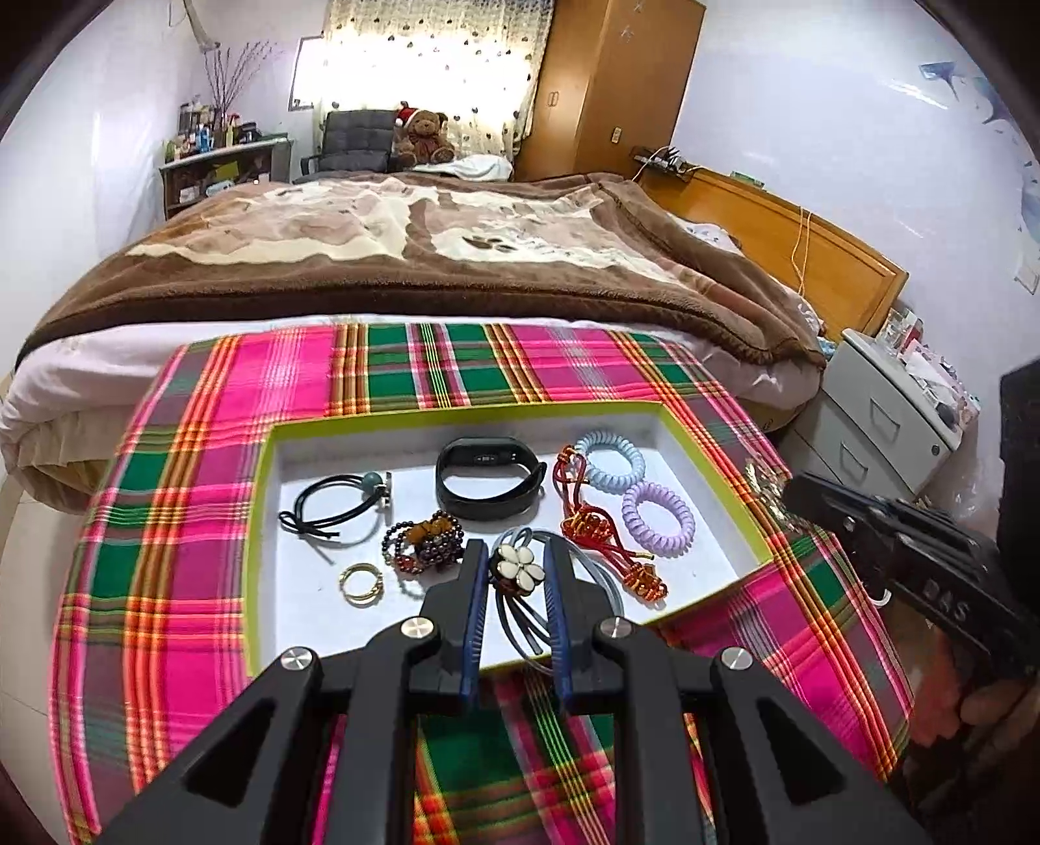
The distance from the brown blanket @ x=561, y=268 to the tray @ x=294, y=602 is 29 inches.
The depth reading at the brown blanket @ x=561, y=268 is 29 inches.
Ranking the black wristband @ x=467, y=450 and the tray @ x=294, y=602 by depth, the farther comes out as the black wristband.
